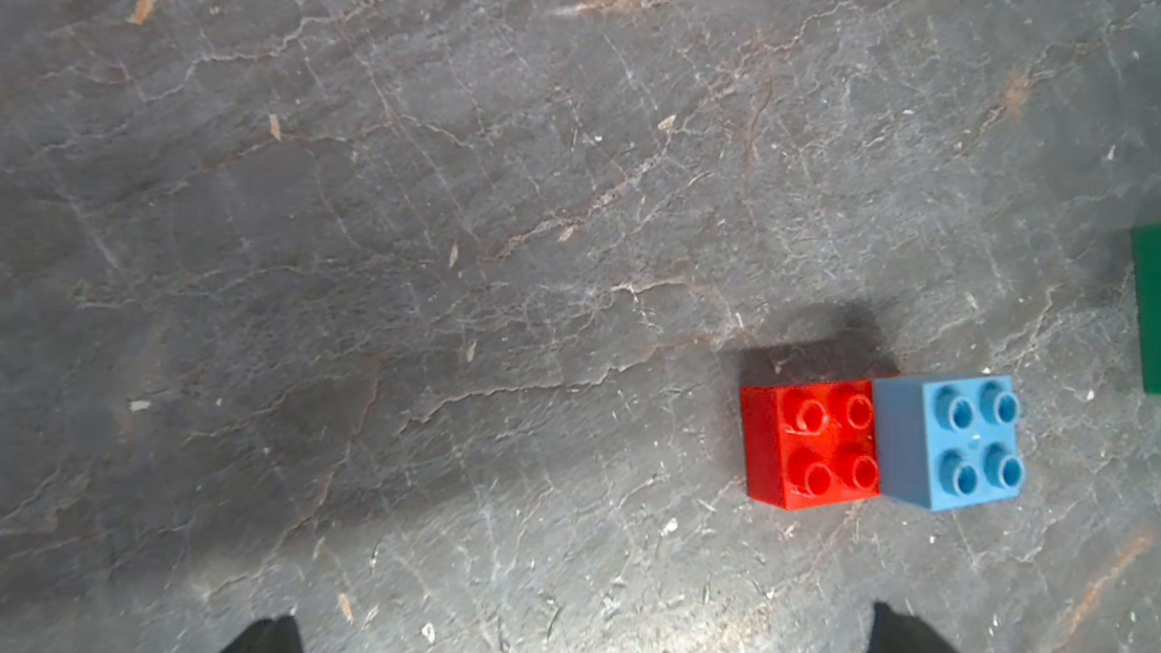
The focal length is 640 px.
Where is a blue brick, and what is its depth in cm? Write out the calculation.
Pixel: (951, 463)
Edges: (876, 446), (1016, 439)
Span in pixels = sqrt((1016 - 876)**2 + (446 - 439)**2) = 140 px
Real span ~ 3.7 cm
Distance from the camera = focal length * real span / span in pixels = 640 * 3.7 / 140 = 16.9 cm
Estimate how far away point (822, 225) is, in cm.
21.2
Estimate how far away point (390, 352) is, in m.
0.166
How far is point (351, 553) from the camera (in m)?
0.158
